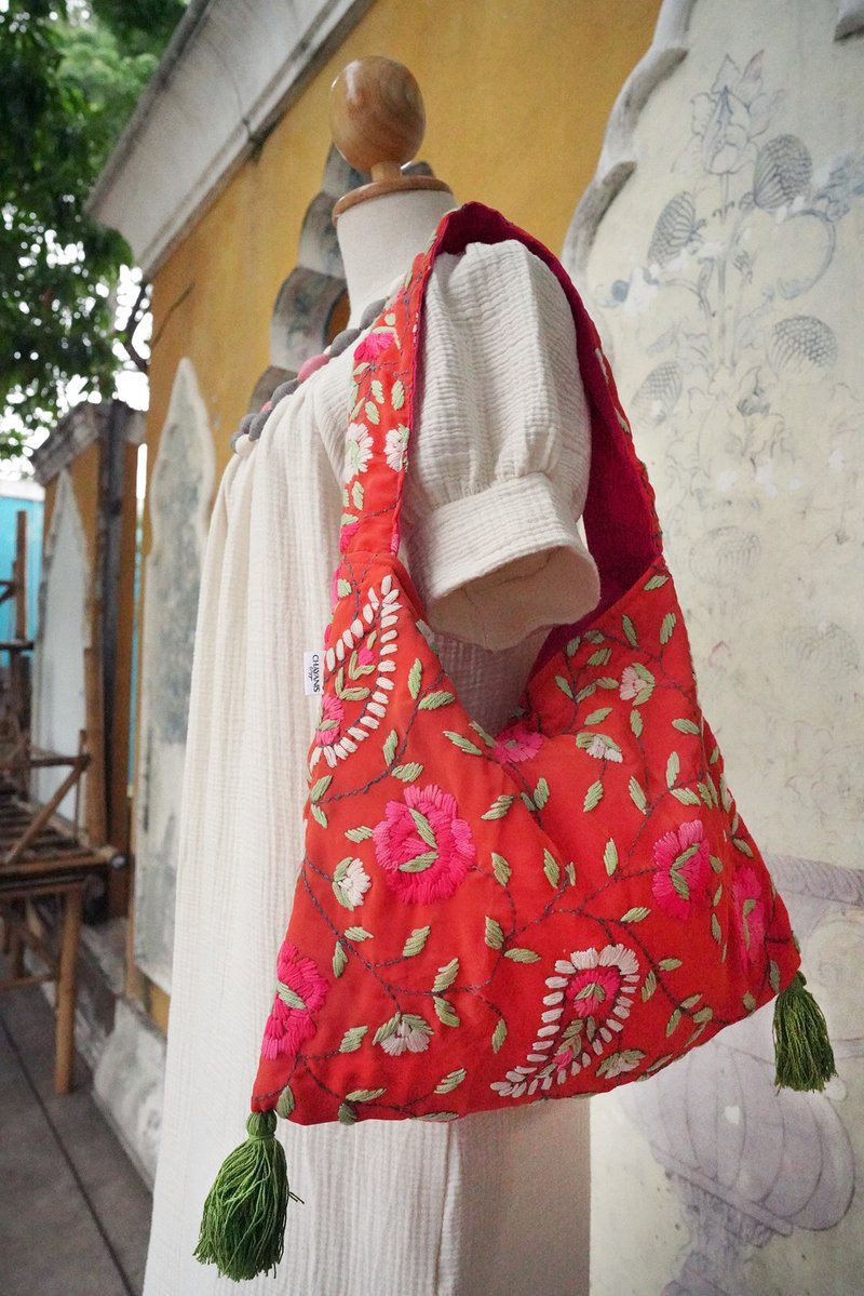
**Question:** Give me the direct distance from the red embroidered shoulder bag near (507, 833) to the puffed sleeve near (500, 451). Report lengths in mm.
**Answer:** 255mm

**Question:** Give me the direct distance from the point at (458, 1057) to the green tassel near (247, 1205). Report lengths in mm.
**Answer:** 146mm

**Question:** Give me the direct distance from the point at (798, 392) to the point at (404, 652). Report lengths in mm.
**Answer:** 585mm

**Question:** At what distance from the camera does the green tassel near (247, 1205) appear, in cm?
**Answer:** The green tassel near (247, 1205) sits about 70.4cm away.

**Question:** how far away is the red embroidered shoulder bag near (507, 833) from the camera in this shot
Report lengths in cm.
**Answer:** Close to 73.5cm.

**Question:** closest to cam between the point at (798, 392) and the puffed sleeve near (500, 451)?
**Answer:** The nearer one is the puffed sleeve near (500, 451).

